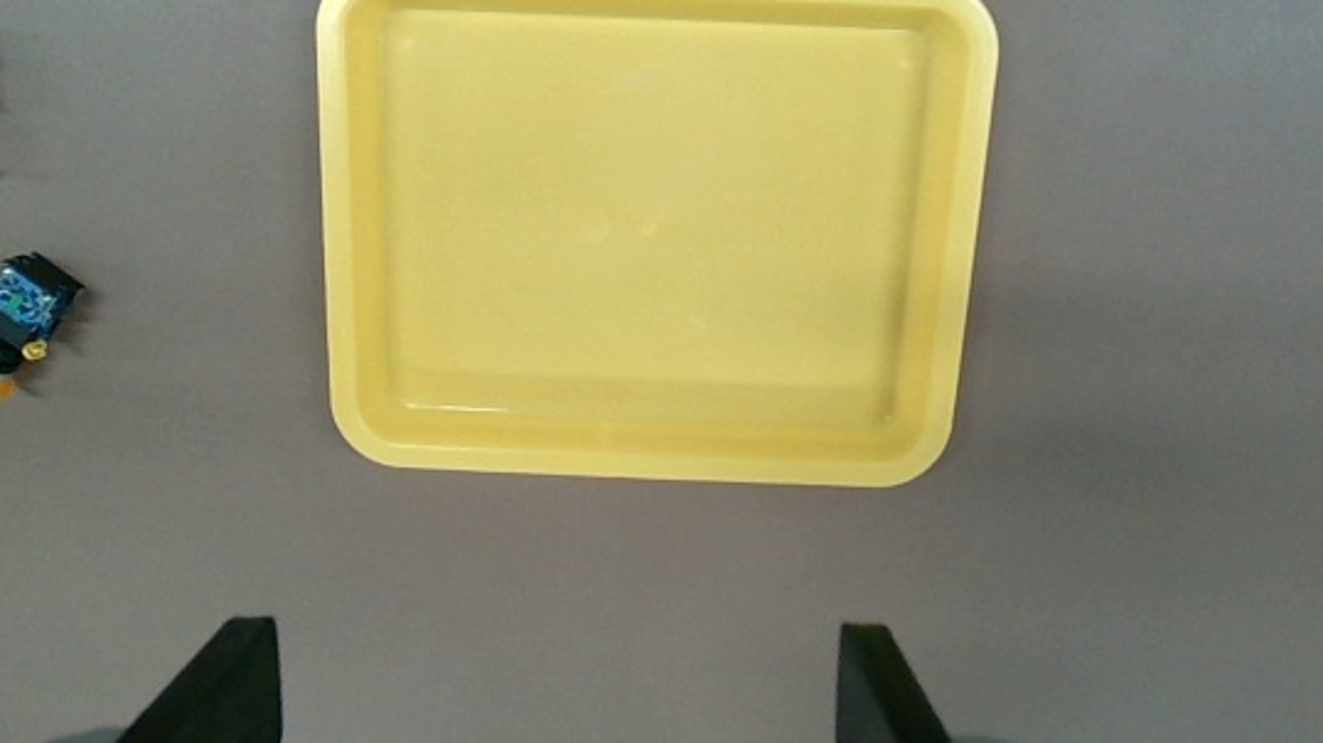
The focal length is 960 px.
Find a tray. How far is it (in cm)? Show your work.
Location: (652, 210)
Edge pixels: (322, 208), (974, 234)
Span in pixels = √((974 - 322)² + (234 - 208)²) = 653 px
Real span ≈ 33.5 cm
Depth = focal length · real span / span in pixels = 960 · 33.5 / 653 = 49.2 cm
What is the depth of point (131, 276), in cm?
52.5
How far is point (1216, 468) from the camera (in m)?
0.54
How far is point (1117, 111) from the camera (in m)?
0.49
